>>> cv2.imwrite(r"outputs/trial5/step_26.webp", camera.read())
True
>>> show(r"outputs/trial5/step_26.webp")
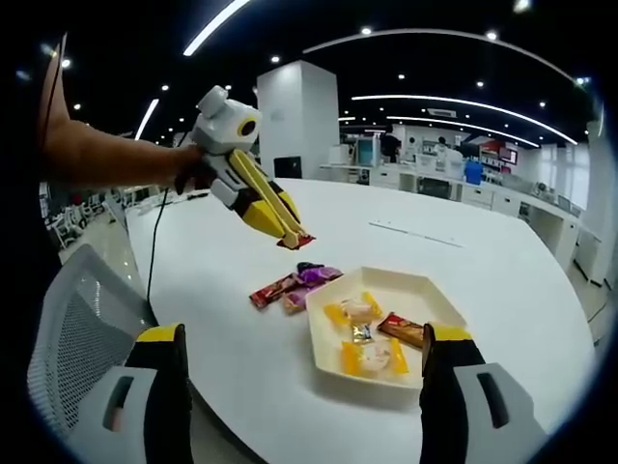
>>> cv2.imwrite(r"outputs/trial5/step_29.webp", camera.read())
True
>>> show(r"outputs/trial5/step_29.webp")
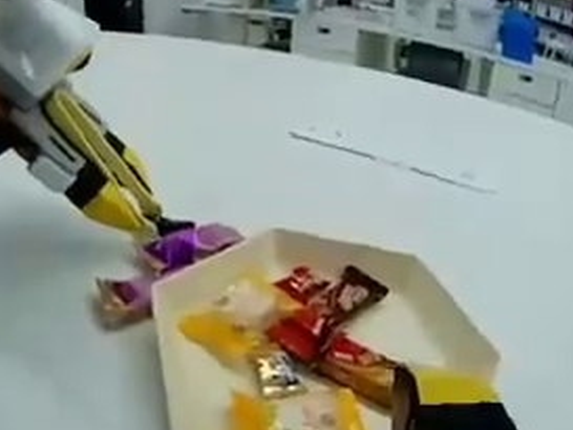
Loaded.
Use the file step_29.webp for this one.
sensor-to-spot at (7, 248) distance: 30.9 centimeters.
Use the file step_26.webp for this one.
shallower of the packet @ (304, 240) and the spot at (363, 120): The packet @ (304, 240).
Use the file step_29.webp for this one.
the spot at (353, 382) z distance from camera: 24.5 centimeters.
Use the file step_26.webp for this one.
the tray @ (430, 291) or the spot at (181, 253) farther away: The spot at (181, 253).
